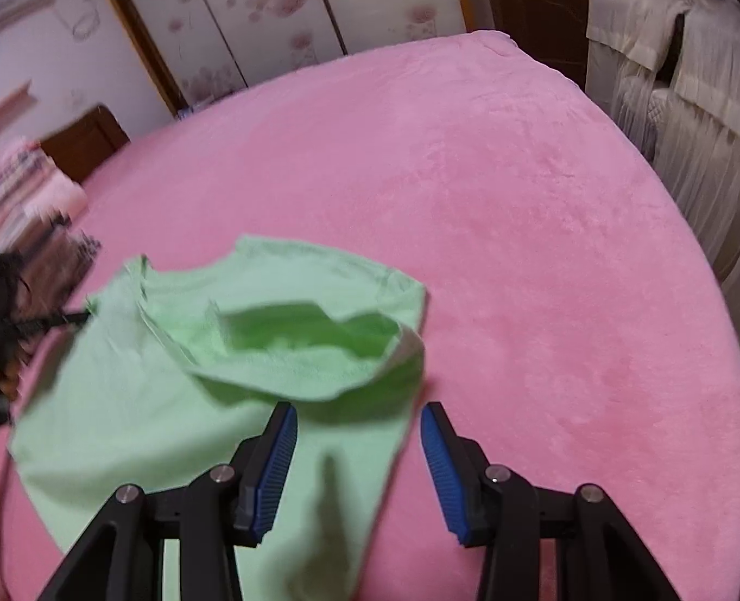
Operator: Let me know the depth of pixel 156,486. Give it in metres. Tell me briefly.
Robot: Looking through the camera, pixel 156,486 is about 0.155 m away.
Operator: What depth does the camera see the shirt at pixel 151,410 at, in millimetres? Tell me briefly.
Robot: Along the camera's viewing axis, the shirt at pixel 151,410 is 192 mm out.
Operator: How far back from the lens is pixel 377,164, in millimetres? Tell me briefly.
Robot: The depth of pixel 377,164 is 303 mm.
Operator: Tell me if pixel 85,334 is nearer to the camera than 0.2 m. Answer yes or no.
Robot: no
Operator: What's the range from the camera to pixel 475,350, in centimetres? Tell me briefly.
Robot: The z-distance from the camera to pixel 475,350 is 15.9 cm.
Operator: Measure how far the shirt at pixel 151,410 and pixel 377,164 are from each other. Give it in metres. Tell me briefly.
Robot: The Euclidean distance from the shirt at pixel 151,410 to pixel 377,164 measures 0.289 m.
